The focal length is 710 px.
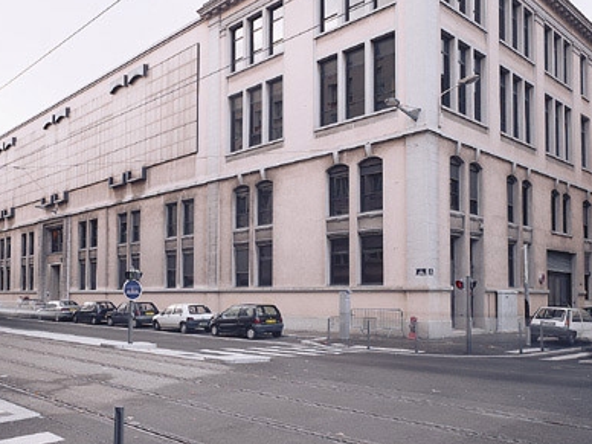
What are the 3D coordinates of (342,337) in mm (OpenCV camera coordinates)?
(1788, 4550, 28939)

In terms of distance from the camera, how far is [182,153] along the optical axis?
142 ft

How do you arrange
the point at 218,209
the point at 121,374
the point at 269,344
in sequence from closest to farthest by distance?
the point at 121,374 < the point at 269,344 < the point at 218,209

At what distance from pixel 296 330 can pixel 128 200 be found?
19313 mm

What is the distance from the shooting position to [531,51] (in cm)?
4046

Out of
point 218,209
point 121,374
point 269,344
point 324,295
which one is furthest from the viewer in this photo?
point 218,209

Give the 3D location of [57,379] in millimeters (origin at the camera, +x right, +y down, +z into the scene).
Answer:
(-4912, 3225, 14551)

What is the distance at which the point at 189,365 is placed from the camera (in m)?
17.2

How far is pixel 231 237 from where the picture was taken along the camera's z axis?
128ft

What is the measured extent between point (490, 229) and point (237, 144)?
46.2 feet

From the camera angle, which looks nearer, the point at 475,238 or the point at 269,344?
the point at 269,344

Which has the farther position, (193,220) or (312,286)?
(193,220)

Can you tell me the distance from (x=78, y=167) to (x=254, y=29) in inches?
888

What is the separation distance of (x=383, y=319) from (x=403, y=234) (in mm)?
3551

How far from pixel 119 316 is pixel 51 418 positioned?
30.4 m

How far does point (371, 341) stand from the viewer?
2801 centimetres

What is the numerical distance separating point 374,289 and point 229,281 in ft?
35.9

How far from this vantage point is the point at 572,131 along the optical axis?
4501 centimetres

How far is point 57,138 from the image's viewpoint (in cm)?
5838

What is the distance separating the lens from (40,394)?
1254 centimetres

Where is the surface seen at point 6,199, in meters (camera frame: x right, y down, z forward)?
(-27.89, -2.17, 66.80)

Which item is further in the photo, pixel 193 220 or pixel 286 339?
pixel 193 220

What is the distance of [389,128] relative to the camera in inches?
1210
